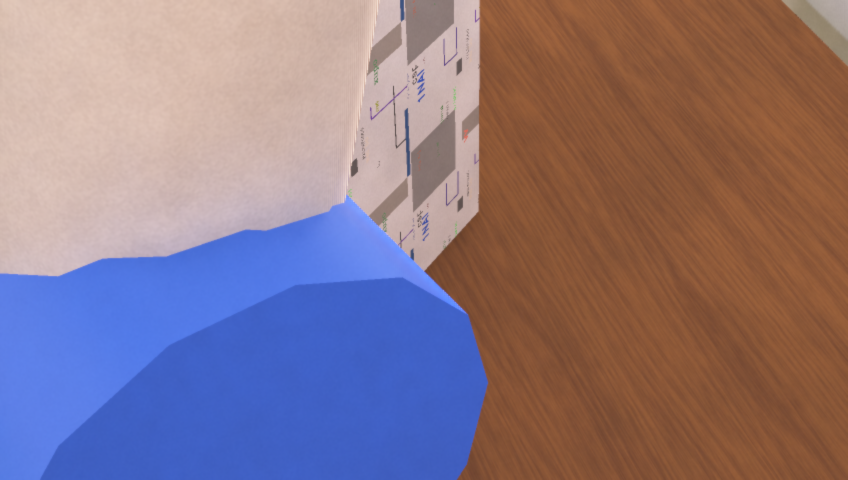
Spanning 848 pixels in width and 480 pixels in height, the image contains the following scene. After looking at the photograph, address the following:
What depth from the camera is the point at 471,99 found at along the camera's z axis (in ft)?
1.731

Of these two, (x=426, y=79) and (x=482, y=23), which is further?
(x=482, y=23)

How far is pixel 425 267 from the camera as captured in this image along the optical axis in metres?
0.548

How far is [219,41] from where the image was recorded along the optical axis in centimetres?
21.2

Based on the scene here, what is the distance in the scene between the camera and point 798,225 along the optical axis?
1.849ft

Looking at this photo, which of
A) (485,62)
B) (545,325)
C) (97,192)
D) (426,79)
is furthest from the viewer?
(485,62)

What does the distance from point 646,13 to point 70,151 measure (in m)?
0.497

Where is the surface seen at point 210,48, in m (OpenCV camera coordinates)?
(-0.033, -0.029, 0.212)

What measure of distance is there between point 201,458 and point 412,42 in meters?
0.257

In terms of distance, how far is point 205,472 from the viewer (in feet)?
0.790

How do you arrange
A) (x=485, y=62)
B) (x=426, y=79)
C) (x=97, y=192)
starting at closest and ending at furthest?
(x=97, y=192) < (x=426, y=79) < (x=485, y=62)

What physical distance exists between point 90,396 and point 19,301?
0.027 m

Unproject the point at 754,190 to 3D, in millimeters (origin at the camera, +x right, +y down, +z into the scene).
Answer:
(139, -21, 580)

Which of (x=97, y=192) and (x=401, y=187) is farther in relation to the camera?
(x=401, y=187)

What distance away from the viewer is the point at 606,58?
0.652m

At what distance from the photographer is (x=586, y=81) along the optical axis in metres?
0.639

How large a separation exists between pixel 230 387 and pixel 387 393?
38 millimetres

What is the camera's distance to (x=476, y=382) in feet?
0.903

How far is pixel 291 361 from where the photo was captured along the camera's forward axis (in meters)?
0.237

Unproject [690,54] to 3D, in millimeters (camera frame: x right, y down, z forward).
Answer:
(126, -88, 652)

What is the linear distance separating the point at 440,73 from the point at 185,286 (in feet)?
0.926

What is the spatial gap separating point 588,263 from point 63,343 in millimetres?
348
